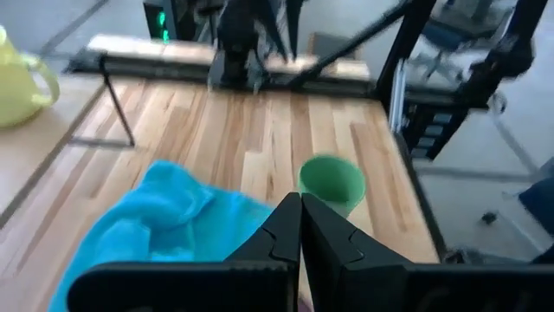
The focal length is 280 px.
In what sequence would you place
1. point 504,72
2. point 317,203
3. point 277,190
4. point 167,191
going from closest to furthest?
1. point 317,203
2. point 167,191
3. point 277,190
4. point 504,72

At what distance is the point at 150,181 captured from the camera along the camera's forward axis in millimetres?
448

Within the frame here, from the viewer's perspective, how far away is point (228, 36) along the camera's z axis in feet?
1.92

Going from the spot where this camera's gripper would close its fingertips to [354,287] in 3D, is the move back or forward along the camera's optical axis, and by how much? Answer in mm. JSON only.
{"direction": "back", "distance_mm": 56}

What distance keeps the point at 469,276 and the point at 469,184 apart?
210.6cm

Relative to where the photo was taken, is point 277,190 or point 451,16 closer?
point 277,190

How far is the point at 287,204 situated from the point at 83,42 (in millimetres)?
2910

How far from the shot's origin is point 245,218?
43.8 cm

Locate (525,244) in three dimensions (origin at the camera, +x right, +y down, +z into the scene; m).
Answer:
(1.315, 0.462, 1.481)

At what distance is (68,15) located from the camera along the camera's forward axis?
2.59 meters

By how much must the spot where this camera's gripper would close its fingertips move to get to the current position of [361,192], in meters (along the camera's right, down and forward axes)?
(0.093, 0.024, 0.241)

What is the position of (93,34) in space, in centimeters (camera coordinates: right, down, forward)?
(-161.0, -107.9, 241.3)

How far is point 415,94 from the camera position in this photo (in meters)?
0.71

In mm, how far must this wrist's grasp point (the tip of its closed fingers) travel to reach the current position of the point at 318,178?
297

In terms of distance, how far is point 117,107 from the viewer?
1.465 feet

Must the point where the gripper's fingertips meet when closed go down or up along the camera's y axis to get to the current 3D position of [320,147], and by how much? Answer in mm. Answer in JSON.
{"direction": "up", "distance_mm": 40}

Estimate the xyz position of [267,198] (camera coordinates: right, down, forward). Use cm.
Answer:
(-2.0, 6.8, 47.4)

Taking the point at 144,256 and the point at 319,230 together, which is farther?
the point at 144,256

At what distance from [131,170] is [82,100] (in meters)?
0.15

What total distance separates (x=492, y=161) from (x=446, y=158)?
34.9 cm

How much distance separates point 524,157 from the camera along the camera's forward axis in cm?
201.4

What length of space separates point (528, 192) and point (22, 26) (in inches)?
142.59

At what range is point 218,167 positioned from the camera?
1.663 feet

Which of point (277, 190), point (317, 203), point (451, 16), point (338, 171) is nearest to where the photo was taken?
point (317, 203)

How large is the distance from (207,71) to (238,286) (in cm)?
71.2

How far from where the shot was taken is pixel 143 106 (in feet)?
1.96

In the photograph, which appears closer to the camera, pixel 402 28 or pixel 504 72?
pixel 402 28
